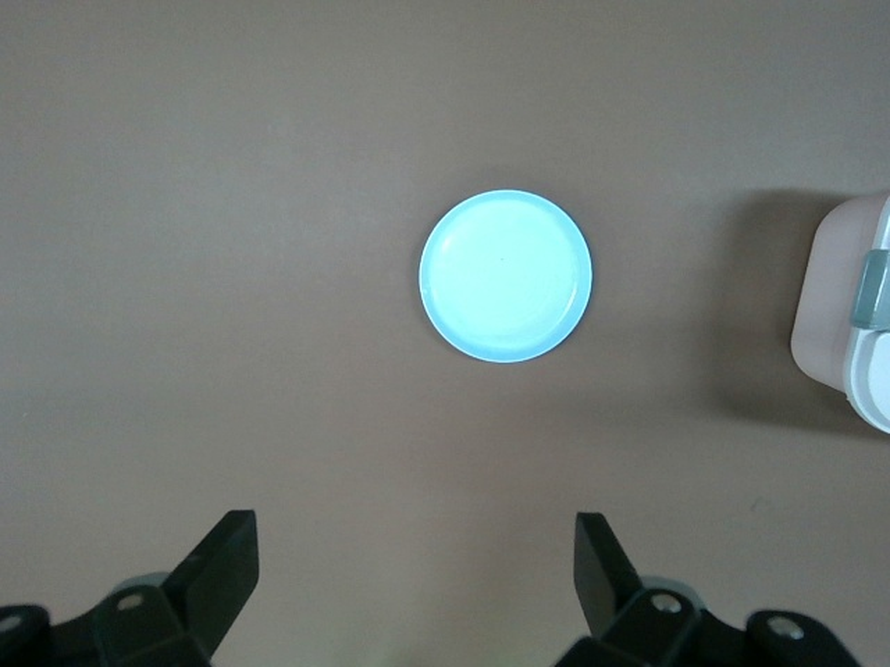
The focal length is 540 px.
[request] After turning this image 90 degrees to the right, is the lid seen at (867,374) in the top or bottom half?
A: top
B: bottom
[reply] B
[request] If the photo were rotated a quarter turn clockwise, would the lid end up nearer the top or bottom?
A: bottom
B: top
[reply] A
